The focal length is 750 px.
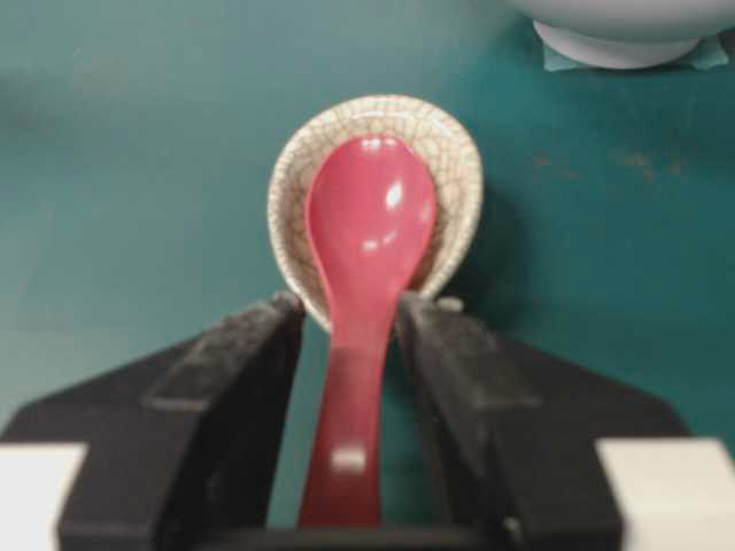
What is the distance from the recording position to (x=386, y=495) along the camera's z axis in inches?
7.49

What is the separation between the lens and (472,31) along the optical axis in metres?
0.301

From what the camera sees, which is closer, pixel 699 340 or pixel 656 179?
pixel 699 340

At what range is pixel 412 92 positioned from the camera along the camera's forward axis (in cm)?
28.3

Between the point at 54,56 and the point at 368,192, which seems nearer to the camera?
the point at 368,192

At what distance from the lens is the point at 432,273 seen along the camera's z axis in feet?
0.672

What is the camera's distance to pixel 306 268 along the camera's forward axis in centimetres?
21.3

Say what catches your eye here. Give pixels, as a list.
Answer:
- spoon (368, 230)

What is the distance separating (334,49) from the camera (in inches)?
11.94

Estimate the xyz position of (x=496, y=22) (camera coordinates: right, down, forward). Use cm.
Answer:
(5.4, -10.8, 30.3)

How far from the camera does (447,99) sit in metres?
0.279

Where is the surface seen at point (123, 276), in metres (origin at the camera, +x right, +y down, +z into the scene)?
(-0.078, -0.003, 0.242)

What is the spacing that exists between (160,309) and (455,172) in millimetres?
100

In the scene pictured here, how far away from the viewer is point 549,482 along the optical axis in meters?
0.076

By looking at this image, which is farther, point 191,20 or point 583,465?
point 191,20

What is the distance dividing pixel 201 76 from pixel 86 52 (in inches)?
2.29

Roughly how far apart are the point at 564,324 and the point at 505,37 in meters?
0.137

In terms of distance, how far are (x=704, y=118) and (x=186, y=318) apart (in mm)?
188
